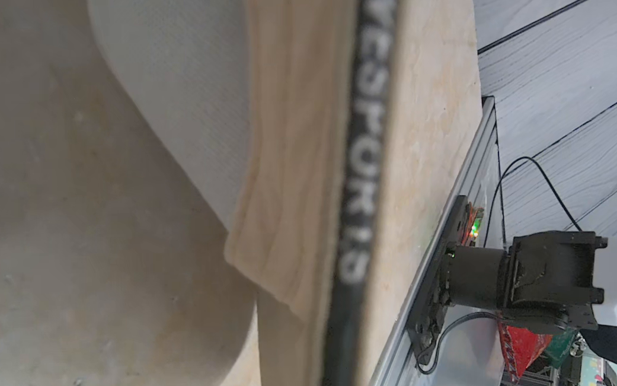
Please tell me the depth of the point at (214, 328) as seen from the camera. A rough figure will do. Depth: 18 cm.
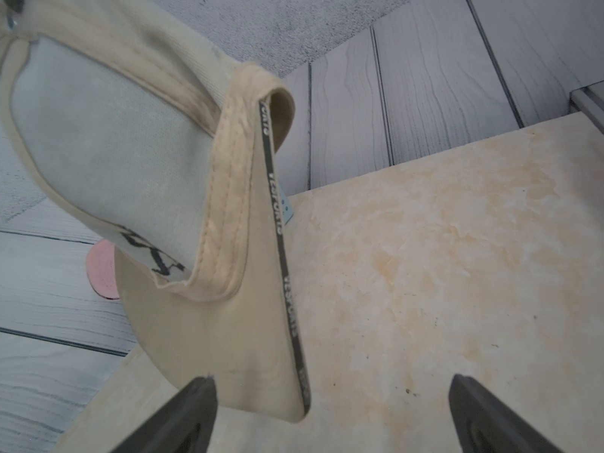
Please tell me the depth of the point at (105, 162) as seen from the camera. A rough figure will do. Depth: 15 cm.
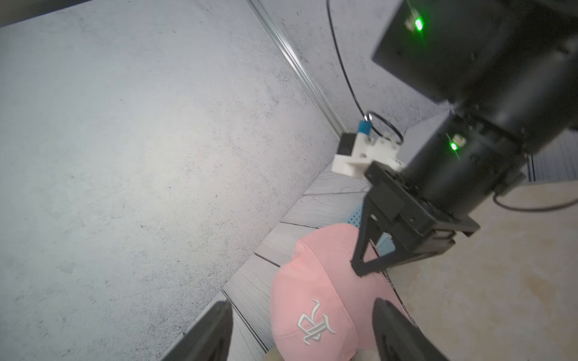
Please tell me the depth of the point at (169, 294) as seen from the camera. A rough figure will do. Depth: 49 cm.
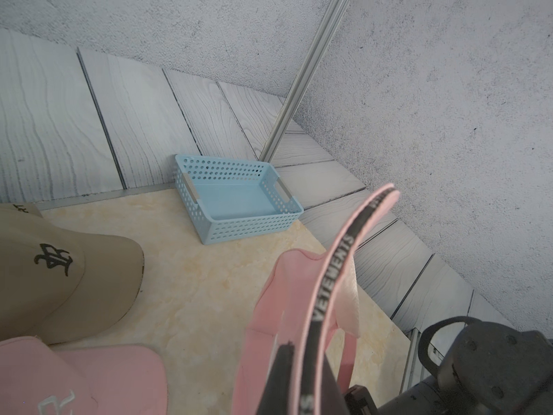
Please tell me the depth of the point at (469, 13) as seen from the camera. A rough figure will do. Depth: 47 cm.
